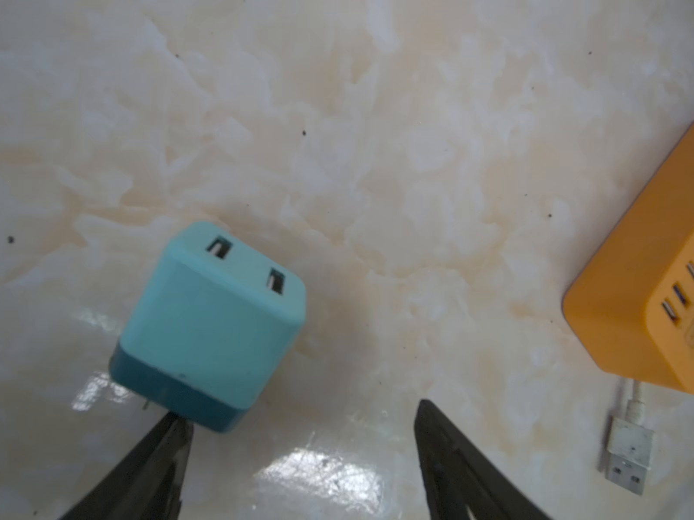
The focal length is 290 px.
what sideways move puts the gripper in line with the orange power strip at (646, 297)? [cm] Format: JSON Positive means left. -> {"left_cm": -13.0}
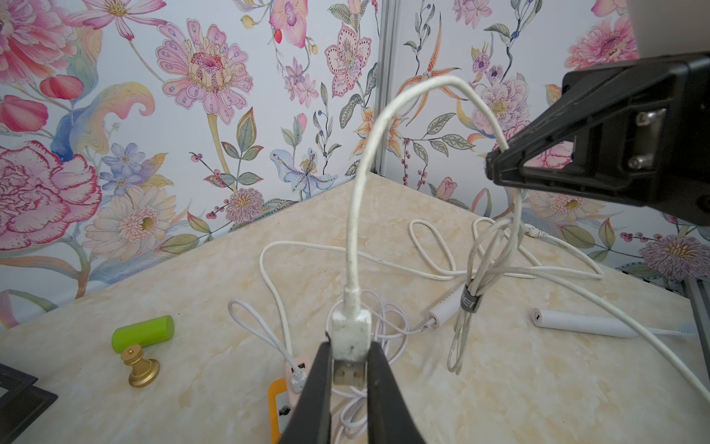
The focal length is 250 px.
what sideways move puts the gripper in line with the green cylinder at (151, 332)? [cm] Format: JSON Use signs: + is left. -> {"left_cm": 25.4}
